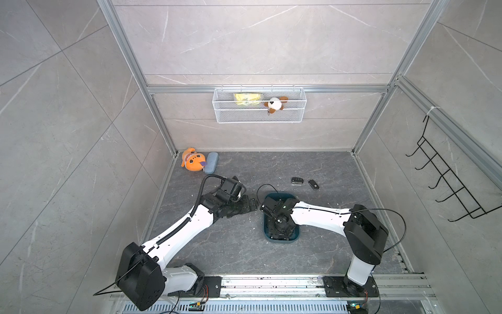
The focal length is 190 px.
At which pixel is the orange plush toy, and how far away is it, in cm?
(192, 160), 107.1 cm
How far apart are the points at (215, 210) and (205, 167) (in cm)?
58.2
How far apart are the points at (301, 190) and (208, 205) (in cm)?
61.7
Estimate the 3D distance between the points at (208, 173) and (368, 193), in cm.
89.2
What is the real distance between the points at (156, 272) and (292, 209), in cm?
40.2
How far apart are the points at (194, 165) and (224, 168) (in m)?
0.176
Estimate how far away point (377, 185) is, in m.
1.097
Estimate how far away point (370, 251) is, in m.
0.453
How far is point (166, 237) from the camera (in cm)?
44.8
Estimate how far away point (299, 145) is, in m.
1.247
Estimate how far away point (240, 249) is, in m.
0.849
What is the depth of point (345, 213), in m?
0.509
